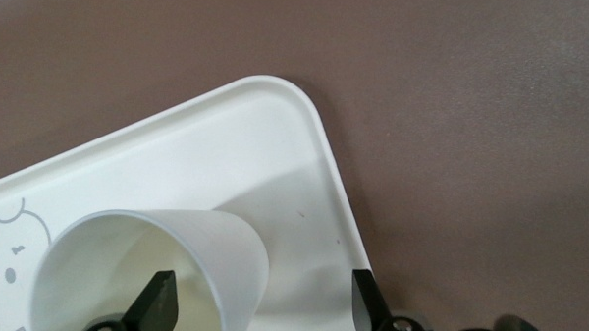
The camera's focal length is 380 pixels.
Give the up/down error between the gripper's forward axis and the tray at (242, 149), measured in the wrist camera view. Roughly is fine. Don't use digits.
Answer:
up by two inches
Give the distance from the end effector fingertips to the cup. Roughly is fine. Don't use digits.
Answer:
three inches
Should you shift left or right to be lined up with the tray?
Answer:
left
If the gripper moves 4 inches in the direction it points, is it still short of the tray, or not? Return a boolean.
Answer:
false
